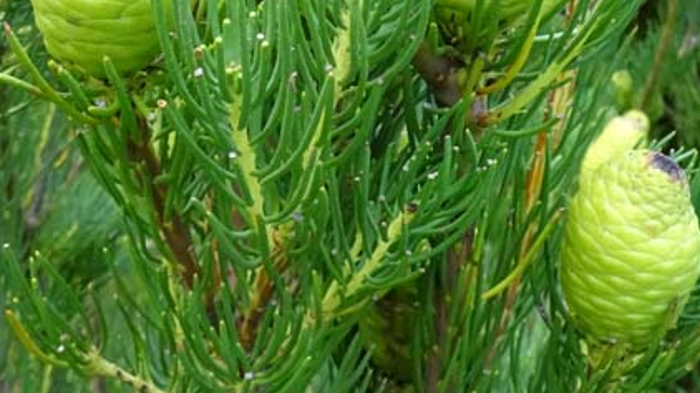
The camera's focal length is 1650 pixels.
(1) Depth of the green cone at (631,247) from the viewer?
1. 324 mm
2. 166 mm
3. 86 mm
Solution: 1.
